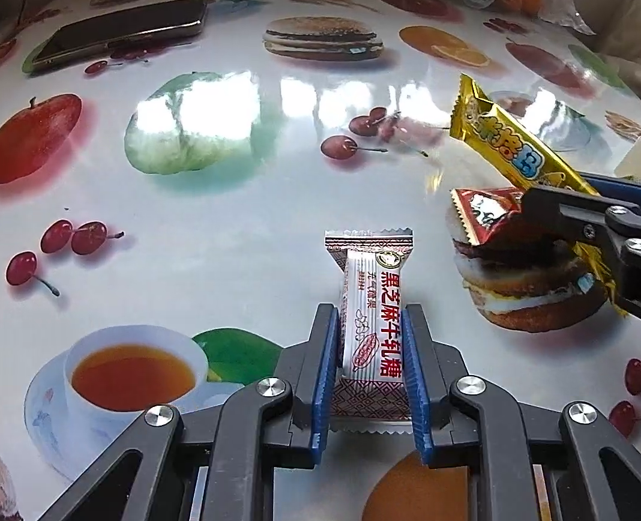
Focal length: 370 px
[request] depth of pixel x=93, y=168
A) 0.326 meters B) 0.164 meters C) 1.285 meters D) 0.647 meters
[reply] B) 0.164 meters
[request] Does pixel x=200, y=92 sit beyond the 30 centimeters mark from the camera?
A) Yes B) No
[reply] B) No
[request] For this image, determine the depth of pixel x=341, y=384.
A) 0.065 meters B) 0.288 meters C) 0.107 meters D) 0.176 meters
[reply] C) 0.107 meters
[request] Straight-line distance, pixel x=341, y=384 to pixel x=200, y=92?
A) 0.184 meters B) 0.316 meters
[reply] A) 0.184 meters
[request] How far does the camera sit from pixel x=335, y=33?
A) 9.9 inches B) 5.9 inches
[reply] A) 9.9 inches
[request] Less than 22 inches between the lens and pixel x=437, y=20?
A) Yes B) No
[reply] A) Yes
